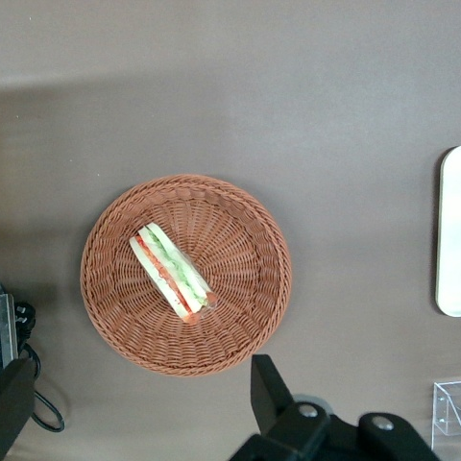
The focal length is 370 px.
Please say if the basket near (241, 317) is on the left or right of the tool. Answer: right
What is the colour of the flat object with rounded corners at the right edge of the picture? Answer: The object is white.
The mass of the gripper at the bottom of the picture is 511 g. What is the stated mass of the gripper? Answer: The stated mass of the gripper is 511 g.
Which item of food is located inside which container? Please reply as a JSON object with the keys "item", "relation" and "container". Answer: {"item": "sandwich", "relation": "in", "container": "wicker basket"}
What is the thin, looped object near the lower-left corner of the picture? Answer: A black cable
